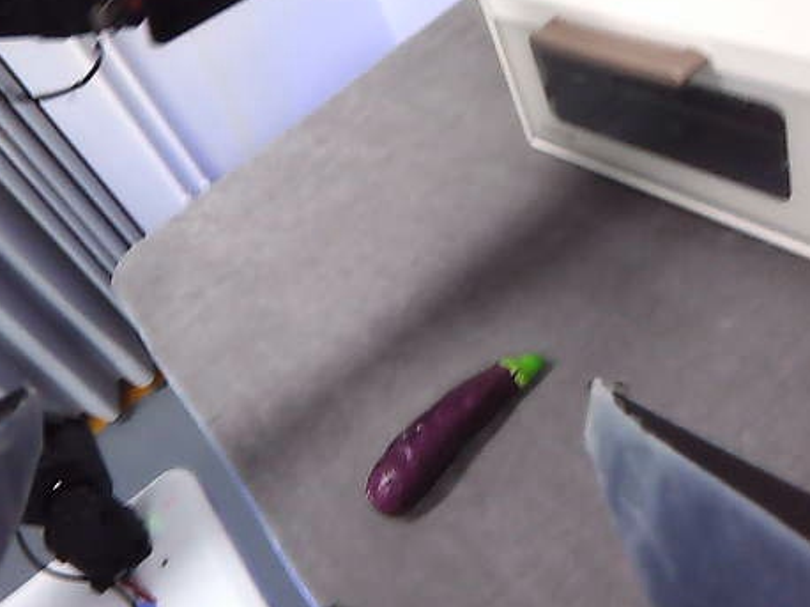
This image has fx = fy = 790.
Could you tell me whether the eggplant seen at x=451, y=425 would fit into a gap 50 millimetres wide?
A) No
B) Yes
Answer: B
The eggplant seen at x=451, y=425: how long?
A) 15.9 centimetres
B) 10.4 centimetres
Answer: A
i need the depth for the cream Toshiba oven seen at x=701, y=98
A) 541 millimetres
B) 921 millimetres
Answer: A
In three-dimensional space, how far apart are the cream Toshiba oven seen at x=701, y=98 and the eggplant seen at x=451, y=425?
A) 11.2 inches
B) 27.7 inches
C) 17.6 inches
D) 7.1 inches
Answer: A
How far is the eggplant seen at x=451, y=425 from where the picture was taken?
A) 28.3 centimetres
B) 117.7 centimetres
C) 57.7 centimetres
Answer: C
